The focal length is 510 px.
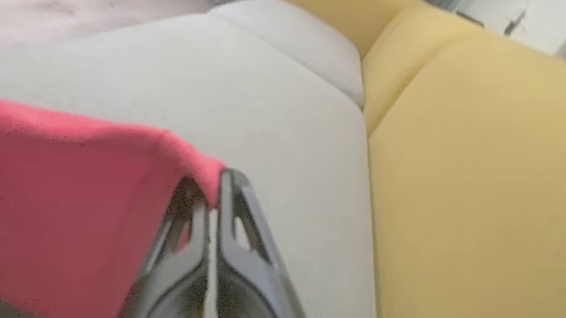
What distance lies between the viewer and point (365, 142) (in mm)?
1091

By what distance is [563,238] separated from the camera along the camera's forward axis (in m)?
0.45

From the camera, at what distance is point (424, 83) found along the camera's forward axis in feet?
3.93

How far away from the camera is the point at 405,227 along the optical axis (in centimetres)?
73.4

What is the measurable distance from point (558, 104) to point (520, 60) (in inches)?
11.07

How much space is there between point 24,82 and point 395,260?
0.50 metres

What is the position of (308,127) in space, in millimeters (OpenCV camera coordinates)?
(43, -56, 906)

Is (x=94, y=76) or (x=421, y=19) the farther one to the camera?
(x=421, y=19)

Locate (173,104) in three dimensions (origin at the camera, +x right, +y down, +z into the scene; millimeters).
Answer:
(-140, -70, 641)

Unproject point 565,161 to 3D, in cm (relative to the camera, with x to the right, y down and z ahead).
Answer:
(26.8, 0.2, 52.7)

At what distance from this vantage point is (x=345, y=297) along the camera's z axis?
543mm

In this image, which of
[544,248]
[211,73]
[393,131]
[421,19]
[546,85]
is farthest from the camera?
[421,19]

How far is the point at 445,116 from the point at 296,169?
0.34 metres

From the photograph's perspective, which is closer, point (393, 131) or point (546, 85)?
point (546, 85)

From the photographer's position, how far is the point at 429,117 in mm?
994

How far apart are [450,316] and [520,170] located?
183mm

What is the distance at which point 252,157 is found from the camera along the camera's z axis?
2.124 feet

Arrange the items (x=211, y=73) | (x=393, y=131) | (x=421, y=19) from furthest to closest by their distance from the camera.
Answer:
1. (x=421, y=19)
2. (x=393, y=131)
3. (x=211, y=73)

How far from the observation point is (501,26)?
2.04m

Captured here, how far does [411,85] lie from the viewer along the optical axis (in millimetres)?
1291

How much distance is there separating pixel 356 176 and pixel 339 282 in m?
0.33

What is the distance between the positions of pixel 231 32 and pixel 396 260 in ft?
2.39
